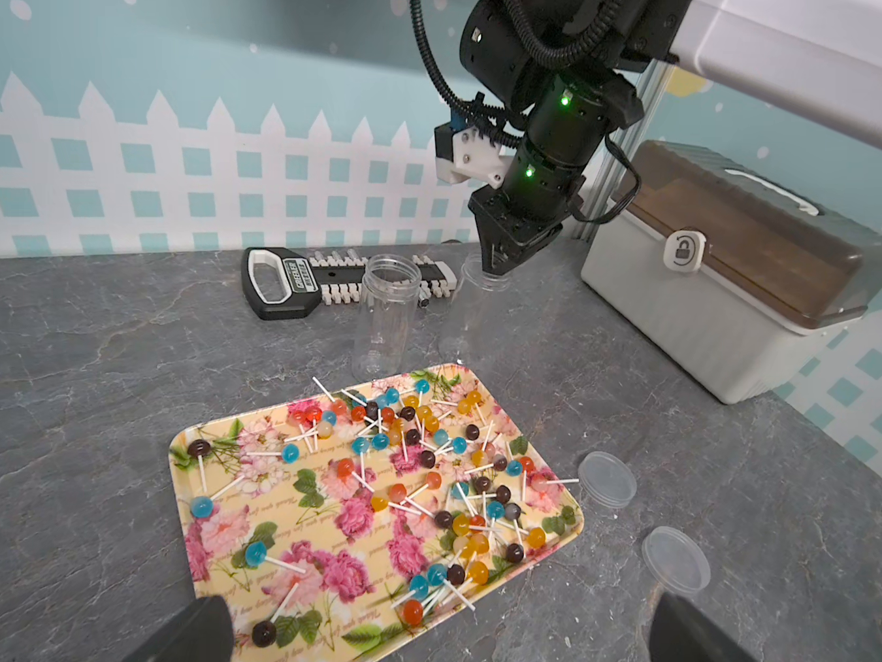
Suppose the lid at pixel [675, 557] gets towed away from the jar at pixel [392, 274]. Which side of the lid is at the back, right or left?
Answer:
left
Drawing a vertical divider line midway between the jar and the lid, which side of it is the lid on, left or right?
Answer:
right
